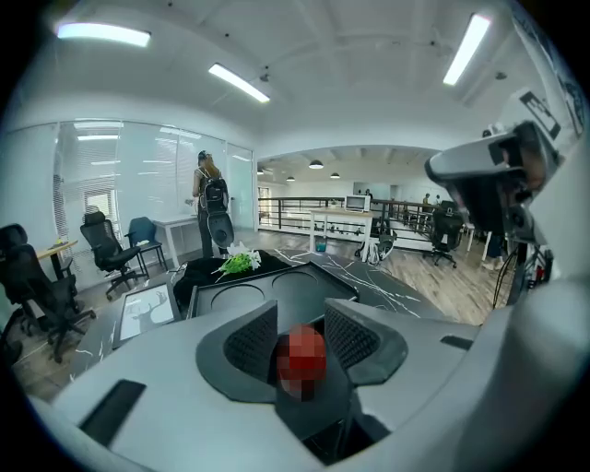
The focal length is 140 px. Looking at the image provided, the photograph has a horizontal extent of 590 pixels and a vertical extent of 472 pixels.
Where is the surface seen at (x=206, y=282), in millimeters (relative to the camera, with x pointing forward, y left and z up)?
(318, 242, -129)

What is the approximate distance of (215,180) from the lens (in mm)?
1462

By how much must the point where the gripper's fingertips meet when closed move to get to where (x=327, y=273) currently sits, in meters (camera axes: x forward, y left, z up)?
(0.148, -0.048, -0.023)

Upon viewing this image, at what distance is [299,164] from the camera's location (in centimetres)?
496.1

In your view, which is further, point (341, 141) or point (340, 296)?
point (341, 141)

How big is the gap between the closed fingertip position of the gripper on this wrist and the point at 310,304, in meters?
0.099

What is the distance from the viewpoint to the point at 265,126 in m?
3.301

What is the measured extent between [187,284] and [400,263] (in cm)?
258.8

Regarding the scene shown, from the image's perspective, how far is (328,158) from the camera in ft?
14.293

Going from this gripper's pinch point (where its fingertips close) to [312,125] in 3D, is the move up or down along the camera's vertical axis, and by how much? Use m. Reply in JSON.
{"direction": "up", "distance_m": 2.642}

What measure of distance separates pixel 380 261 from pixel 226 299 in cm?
235.8

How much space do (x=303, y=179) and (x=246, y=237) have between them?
3185 millimetres

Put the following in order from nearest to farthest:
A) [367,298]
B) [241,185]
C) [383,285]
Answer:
[367,298] < [383,285] < [241,185]

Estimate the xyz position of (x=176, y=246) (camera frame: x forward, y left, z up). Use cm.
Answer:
(209.8, 227.7, -23.9)

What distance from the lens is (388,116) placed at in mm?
2075

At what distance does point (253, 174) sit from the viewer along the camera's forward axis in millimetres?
3549

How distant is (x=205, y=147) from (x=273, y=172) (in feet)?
10.218

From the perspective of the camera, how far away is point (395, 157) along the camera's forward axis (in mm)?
3612

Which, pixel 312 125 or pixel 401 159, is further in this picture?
pixel 401 159

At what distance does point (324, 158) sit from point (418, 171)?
317.1cm

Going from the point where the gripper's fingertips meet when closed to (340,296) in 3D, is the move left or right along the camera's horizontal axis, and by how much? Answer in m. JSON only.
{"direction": "right", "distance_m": 0.060}

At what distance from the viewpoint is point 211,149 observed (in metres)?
2.398

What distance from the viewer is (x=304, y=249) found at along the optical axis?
2.641 meters

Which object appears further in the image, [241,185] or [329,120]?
[241,185]

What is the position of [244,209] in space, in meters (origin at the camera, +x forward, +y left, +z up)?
(3.824, 1.552, 0.697)

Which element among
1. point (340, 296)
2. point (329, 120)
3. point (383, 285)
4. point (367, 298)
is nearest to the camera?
point (340, 296)

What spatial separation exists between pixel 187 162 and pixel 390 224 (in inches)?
185.09
